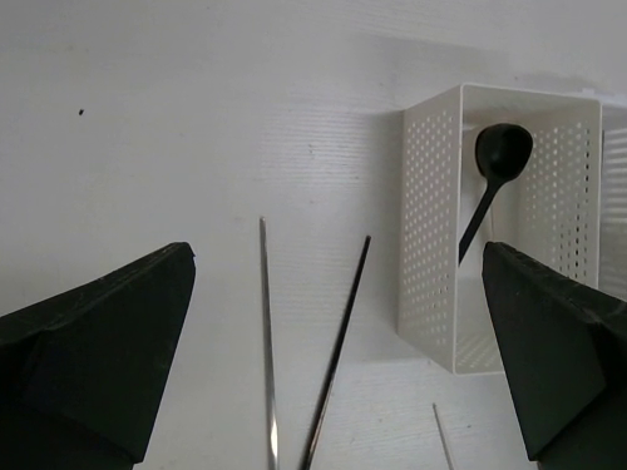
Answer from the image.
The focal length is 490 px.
- What is the lateral distance, with direction, from the gripper tips to the basket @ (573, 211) in inches?
- Right by 7.1 in
- fingertips—the thin dark chopstick @ (312, 440) distance in inches?
- ~12.3 in
- what's the forward distance to the basket from the fingertips along the gripper's axis
I need it in inches.
- ~6.1 in
